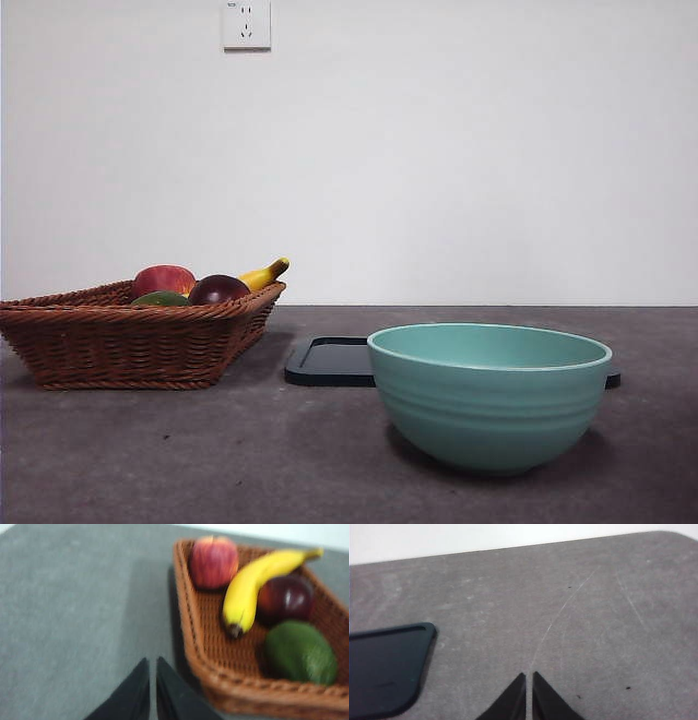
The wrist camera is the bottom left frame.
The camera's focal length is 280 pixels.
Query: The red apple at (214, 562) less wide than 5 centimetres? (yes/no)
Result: No
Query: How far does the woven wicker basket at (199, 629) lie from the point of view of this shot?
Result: About 25.8 centimetres
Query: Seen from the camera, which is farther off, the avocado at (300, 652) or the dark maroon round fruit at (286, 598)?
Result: The dark maroon round fruit
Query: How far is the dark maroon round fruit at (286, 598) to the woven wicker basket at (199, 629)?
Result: About 13.7 centimetres
